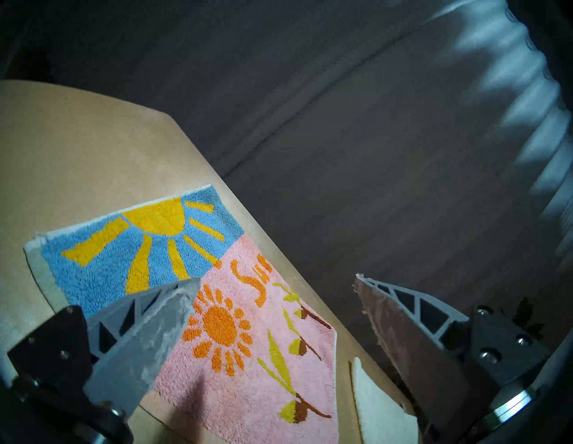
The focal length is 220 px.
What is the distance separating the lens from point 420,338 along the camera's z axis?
63mm

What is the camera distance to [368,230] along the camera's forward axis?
104.6 centimetres

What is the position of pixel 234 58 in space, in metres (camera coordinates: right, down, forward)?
(-0.220, -0.736, 0.908)

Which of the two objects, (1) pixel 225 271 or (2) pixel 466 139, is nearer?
(1) pixel 225 271

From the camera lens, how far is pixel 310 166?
39.65 inches

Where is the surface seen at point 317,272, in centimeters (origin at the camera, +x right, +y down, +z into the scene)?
(17.9, 26.7, 112.7)

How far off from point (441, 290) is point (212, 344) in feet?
4.28

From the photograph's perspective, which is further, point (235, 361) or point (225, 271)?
point (225, 271)

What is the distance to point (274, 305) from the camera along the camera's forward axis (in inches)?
13.09

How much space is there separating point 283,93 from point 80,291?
103.0 cm

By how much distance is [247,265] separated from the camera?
13.22 inches

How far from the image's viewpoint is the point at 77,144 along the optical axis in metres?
0.20

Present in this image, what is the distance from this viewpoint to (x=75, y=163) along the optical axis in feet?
0.60

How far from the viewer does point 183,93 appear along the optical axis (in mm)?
955

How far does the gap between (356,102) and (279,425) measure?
3.598 feet

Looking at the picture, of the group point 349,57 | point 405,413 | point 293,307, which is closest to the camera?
point 293,307

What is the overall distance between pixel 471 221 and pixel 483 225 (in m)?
0.09

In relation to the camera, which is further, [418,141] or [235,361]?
[418,141]

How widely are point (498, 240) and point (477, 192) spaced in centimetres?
32.0

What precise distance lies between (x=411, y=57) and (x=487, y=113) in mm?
488

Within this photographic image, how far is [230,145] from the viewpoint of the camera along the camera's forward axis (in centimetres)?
100.3

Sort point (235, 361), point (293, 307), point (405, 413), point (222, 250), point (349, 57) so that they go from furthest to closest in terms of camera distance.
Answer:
point (349, 57)
point (405, 413)
point (293, 307)
point (222, 250)
point (235, 361)

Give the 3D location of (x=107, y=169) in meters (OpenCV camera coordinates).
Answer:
(-0.197, -0.057, 0.219)
